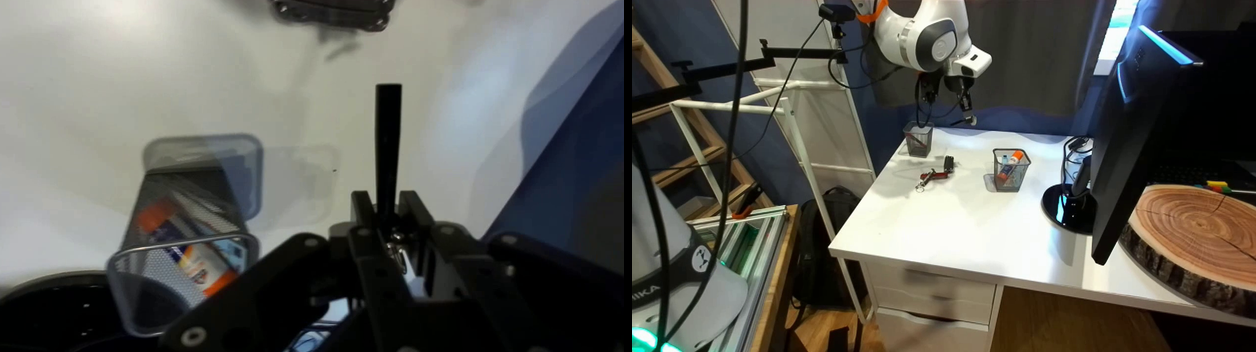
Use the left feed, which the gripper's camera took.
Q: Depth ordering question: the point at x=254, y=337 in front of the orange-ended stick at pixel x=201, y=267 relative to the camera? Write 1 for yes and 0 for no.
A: 1
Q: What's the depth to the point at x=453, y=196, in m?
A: approximately 0.488 meters
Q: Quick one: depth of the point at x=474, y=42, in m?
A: approximately 0.362 meters
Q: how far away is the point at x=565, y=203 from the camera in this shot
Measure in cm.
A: approximately 43.5 centimeters
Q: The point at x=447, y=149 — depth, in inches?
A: approximately 17.1 inches
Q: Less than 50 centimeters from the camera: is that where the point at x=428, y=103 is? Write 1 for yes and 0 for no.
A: 1
